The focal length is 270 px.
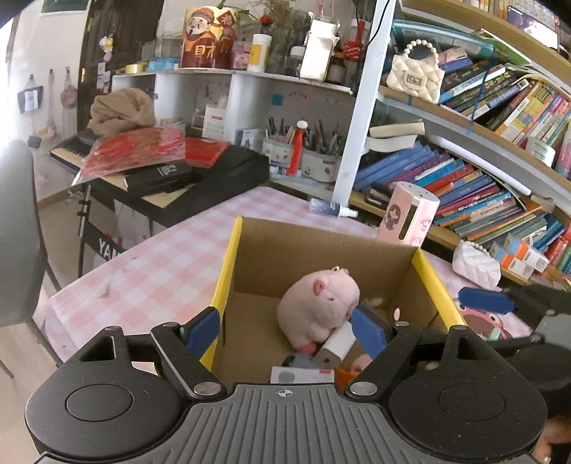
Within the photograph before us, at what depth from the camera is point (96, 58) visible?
3.938 ft

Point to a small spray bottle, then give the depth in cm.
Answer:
(329, 208), 60.3 cm

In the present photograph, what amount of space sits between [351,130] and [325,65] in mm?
161

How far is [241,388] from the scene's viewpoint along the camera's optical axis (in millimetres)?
60

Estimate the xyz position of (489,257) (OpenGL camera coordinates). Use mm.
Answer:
(473, -26, -492)

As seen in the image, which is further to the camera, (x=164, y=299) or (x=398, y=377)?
(x=164, y=299)

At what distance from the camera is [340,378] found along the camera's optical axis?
235 millimetres

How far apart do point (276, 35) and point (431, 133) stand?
1.738 ft

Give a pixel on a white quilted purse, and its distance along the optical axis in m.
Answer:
(476, 264), 0.469 m

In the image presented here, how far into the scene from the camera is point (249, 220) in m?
0.298

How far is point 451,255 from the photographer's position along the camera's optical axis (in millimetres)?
577

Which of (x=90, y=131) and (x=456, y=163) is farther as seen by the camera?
(x=90, y=131)

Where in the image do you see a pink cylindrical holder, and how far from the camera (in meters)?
[407, 217], 0.384 meters

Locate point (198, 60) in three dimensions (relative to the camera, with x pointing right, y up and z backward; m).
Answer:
(-0.288, 0.600, -0.673)

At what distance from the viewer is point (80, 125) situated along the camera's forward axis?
158.4cm

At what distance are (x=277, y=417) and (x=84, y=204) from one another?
133.5 cm

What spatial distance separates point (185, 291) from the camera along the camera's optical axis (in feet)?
1.108

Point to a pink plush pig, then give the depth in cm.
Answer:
[317,303], 25.7 cm

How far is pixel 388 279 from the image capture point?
0.344 meters

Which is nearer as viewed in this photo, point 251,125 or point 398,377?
point 398,377

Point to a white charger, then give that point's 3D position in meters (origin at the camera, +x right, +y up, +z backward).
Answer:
[337, 342], at (0.052, -0.100, -0.263)

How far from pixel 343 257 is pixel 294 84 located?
2.502 feet
